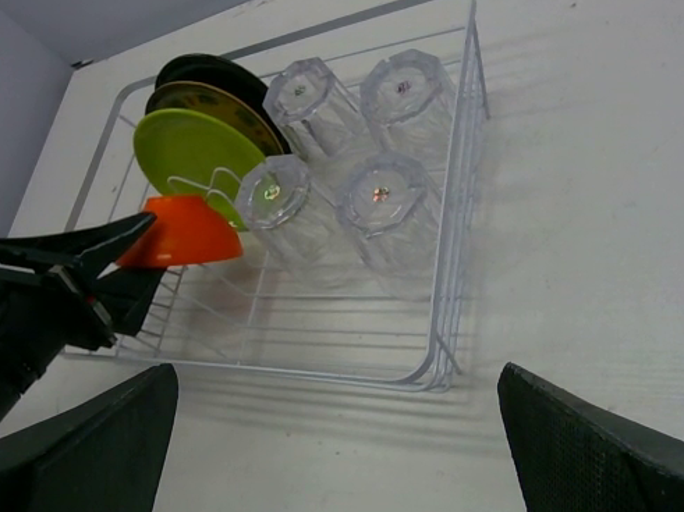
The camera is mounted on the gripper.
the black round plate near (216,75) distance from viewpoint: 0.49 meters
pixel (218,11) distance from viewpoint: 0.83 meters
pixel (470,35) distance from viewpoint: 0.40 meters
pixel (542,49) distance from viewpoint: 0.50 meters
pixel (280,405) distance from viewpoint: 0.46 meters
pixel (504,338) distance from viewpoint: 0.40 meters
